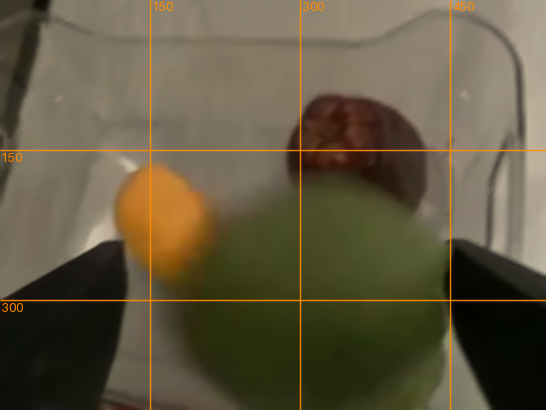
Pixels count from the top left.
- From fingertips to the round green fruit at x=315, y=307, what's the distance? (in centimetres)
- 0.9 centimeters.
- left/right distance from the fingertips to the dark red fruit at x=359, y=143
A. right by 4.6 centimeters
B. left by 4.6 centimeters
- A
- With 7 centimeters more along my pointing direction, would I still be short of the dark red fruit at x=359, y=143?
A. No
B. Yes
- B
